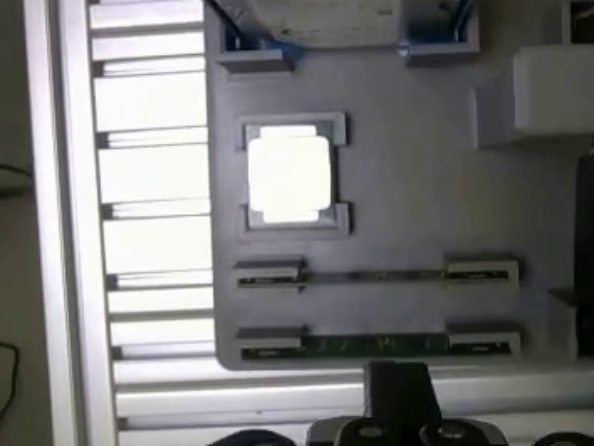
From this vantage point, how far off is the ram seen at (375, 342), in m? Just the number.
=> 0.353
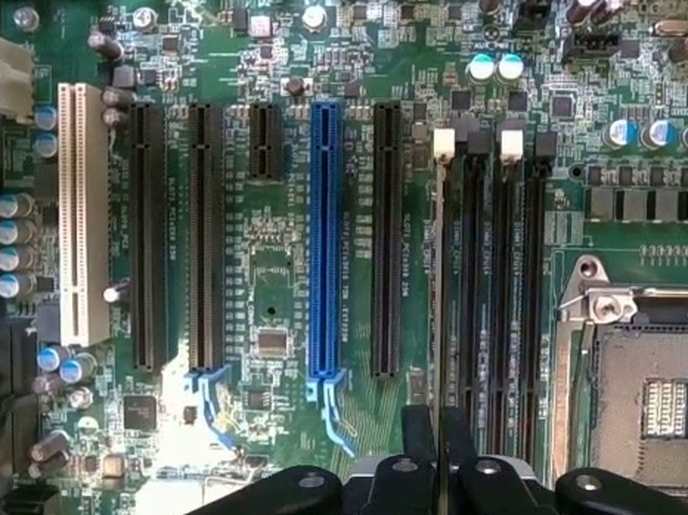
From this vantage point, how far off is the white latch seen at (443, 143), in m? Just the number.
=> 0.174
